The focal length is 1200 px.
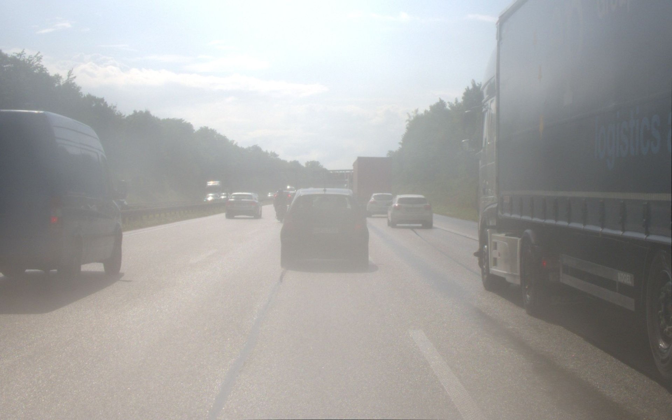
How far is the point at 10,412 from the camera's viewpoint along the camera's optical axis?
8.27 meters

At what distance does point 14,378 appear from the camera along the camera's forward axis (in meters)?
9.71

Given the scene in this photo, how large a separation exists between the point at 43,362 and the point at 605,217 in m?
5.21

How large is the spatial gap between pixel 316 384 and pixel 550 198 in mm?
5114

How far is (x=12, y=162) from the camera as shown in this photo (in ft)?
52.9

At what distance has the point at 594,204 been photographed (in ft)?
37.8

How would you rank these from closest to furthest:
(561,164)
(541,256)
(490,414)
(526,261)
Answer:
(490,414) < (561,164) < (541,256) < (526,261)

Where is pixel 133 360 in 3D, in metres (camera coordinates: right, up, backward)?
(-1.82, -1.39, -10.88)

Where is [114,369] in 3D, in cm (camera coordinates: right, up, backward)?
(-184, -137, -1008)

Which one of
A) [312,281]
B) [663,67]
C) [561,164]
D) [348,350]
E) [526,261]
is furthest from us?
[312,281]

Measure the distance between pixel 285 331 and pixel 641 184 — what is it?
469 centimetres

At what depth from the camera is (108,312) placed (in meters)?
15.1

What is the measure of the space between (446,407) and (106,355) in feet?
12.5

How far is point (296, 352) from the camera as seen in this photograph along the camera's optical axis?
11.6 m

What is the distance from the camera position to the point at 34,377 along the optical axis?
983 cm

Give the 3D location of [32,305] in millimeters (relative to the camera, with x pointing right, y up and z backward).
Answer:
(-4008, -1317, -15930)

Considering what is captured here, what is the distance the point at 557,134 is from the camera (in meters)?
13.2

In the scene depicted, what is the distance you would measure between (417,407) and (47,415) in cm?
257

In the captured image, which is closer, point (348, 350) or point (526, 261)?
point (348, 350)

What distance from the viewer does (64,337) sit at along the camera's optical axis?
12426mm

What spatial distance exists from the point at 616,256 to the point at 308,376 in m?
3.92

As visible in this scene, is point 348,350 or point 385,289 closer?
point 348,350
